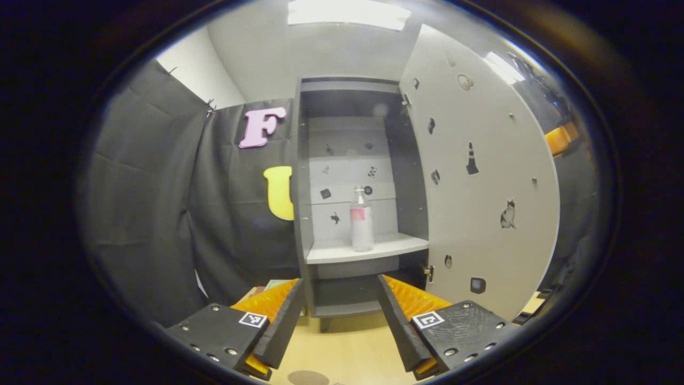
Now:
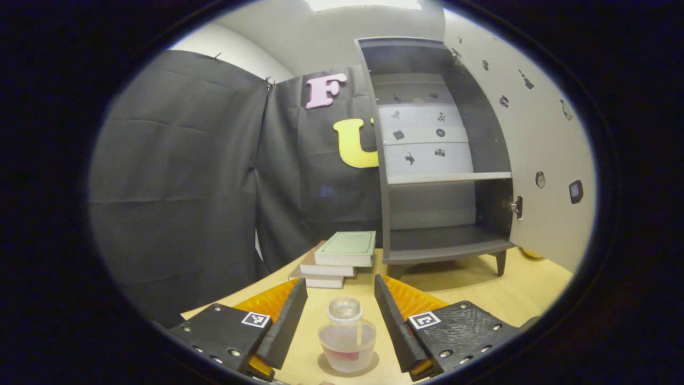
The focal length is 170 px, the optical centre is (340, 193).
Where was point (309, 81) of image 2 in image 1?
[247, 113]
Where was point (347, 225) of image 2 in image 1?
[279, 271]
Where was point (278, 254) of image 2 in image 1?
[222, 294]
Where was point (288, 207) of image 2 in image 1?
[222, 253]
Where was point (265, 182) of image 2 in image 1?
[198, 226]
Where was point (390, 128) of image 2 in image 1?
[317, 185]
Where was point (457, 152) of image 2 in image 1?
[382, 210]
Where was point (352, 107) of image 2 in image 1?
[285, 150]
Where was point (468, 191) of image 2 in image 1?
hidden
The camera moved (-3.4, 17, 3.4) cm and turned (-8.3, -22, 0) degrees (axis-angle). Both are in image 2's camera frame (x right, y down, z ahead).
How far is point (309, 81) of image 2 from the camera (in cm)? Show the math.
In image 1: (247, 113)
Lens distortion: too large to triangulate
Depth by eye ≈ 99.7 cm
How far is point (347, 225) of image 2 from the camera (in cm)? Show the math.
In image 1: (279, 271)
Lens distortion: too large to triangulate
Depth by eye ≈ 86.3 cm
